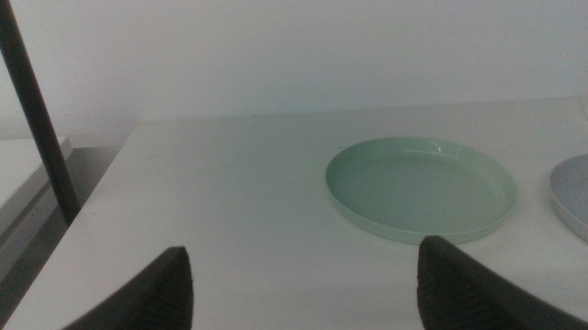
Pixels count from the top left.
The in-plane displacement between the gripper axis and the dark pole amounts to twenty-three centimetres left and three centimetres up.
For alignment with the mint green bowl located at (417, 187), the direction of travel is right.
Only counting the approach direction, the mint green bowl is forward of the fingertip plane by thirty centimetres.
